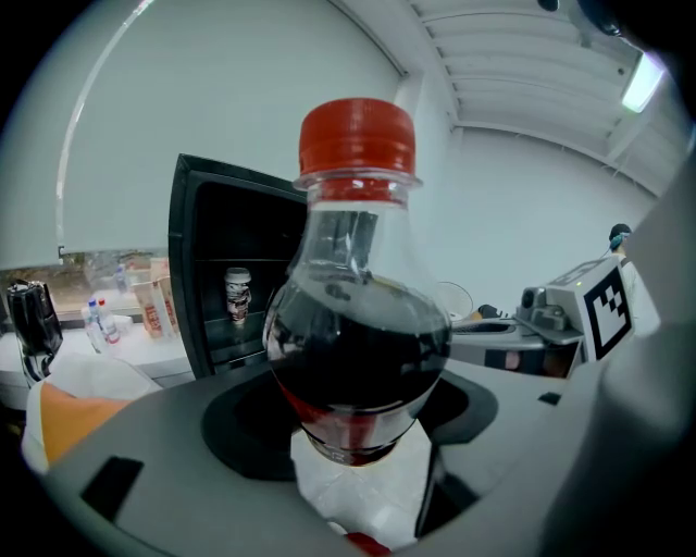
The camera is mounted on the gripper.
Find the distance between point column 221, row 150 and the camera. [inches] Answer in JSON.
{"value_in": 18.5}
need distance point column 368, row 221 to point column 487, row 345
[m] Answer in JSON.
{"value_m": 0.121}
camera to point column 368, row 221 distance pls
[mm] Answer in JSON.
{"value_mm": 68}
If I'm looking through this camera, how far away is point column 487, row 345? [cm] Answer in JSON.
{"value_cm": 9.4}
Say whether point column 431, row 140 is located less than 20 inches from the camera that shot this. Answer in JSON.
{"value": false}
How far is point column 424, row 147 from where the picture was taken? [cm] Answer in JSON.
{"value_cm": 116.8}
